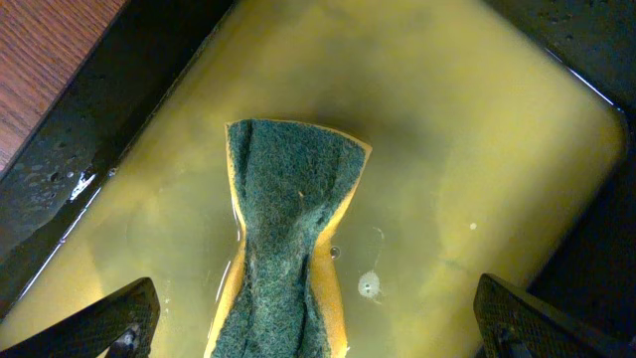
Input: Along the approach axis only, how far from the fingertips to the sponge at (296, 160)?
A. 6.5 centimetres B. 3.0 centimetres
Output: B. 3.0 centimetres
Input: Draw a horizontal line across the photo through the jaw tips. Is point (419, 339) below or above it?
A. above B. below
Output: B. below
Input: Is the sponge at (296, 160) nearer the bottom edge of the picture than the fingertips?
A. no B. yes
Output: A. no
